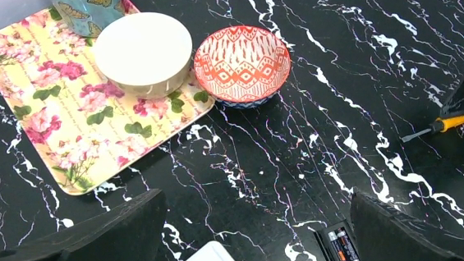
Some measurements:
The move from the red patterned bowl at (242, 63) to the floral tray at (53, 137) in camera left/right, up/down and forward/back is 23.5 cm left, 10.4 cm down and 4.2 cm back.
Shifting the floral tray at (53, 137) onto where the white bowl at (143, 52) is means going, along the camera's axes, 12.1 cm right, 9.9 cm up and 2.1 cm back.
